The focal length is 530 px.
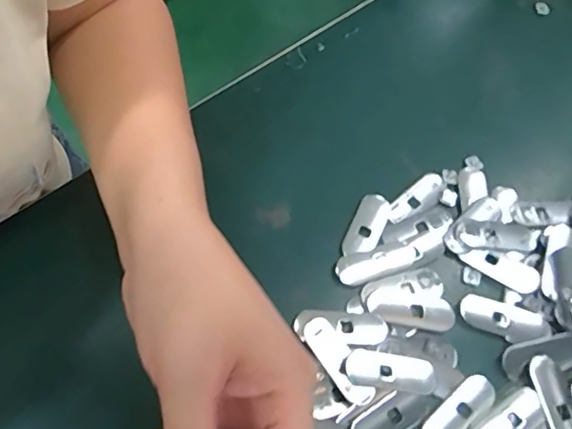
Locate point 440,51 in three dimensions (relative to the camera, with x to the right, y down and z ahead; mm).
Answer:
(121, -132, 444)

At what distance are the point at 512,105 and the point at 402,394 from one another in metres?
0.239

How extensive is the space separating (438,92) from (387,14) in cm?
8.3

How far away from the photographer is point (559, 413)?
32.1 cm

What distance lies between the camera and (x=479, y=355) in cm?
33.0

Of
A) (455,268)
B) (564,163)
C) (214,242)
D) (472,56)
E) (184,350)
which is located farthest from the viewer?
(472,56)

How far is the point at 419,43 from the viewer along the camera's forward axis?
44.1 cm

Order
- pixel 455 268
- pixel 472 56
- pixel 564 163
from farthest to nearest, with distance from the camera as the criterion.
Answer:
pixel 472 56
pixel 564 163
pixel 455 268

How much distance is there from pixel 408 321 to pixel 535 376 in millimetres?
71

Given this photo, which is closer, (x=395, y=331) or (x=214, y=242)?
(x=214, y=242)

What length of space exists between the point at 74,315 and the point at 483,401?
24.7cm

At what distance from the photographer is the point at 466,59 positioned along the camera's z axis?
443mm

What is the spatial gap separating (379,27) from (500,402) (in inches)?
11.13

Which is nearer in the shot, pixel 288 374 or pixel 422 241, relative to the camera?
pixel 288 374

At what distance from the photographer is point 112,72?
0.276 m

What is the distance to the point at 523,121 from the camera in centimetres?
42.1

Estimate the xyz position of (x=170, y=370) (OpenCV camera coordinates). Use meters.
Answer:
(-0.040, 0.053, 0.179)

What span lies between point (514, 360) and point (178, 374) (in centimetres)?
22.4

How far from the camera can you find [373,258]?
1.124 ft

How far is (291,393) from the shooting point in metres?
0.185

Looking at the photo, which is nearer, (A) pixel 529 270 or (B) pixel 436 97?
(A) pixel 529 270

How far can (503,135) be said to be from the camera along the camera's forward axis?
412 mm

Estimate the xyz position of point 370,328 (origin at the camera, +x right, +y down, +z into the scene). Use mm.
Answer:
(45, 64, 321)
